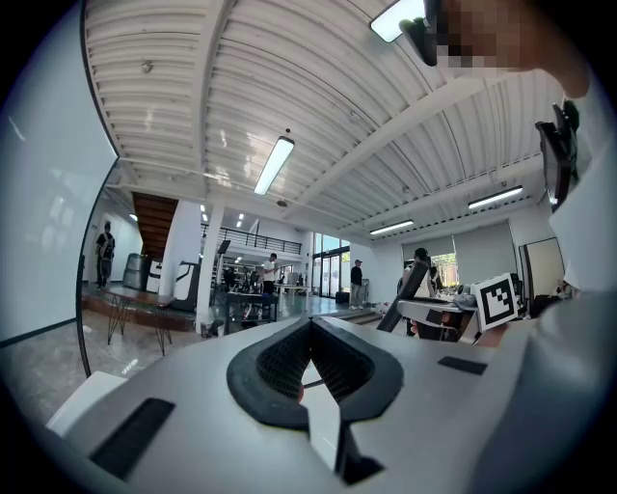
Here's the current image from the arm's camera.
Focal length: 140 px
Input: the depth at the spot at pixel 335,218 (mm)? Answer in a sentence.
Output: The spot at pixel 335,218 has a depth from the camera of 3892 millimeters.
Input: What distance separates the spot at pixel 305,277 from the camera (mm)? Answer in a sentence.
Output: In camera coordinates, the spot at pixel 305,277 has a depth of 5773 millimeters.
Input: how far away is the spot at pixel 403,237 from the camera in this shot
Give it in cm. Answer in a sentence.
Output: Relative to the camera, the spot at pixel 403,237 sits at a depth of 450.6 centimeters.
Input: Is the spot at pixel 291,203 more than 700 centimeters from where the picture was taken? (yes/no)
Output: no
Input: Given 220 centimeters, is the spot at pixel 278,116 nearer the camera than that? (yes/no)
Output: yes
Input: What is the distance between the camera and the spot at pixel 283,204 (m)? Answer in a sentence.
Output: In camera coordinates, the spot at pixel 283,204 has a depth of 2.569 meters.
